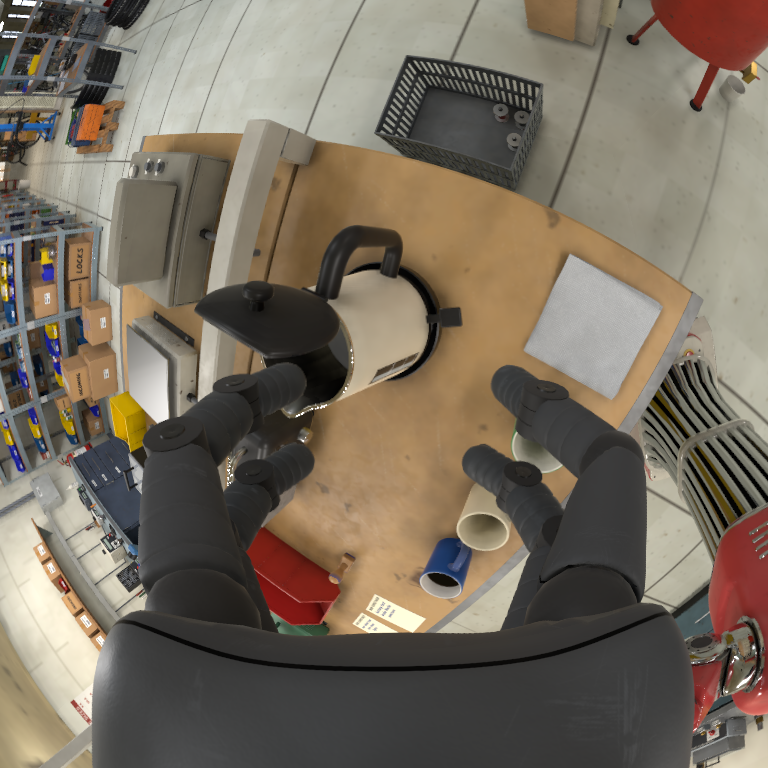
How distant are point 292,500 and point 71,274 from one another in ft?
11.90

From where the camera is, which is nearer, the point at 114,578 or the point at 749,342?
the point at 749,342

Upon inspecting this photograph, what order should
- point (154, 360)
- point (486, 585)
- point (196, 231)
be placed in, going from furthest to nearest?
1. point (154, 360)
2. point (486, 585)
3. point (196, 231)

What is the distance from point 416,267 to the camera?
467 mm

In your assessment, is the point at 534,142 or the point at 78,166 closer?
the point at 534,142

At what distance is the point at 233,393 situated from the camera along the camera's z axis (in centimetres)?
9.9

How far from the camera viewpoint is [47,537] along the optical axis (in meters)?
2.03

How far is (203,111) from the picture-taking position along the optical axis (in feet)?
4.93

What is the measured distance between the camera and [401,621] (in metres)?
0.76

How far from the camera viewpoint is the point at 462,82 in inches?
38.93

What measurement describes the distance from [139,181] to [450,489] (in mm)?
771

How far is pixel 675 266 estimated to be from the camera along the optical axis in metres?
0.91

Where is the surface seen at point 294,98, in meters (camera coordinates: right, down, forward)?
(-0.465, -1.483, 1.277)

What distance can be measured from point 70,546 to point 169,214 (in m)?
3.84

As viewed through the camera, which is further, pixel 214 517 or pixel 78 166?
pixel 78 166

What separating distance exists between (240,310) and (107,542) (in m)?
3.38

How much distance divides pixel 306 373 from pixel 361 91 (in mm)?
1529

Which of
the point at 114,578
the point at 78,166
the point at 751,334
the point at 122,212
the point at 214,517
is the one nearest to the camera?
the point at 214,517

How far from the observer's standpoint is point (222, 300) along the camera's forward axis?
0.775ft

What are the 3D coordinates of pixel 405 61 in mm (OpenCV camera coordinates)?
(77, -1154, 820)

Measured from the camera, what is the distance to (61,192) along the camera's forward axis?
282.4 cm

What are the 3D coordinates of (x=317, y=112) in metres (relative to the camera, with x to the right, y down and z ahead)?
(-0.326, -1.332, 1.267)

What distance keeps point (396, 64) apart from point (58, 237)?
328.4 cm
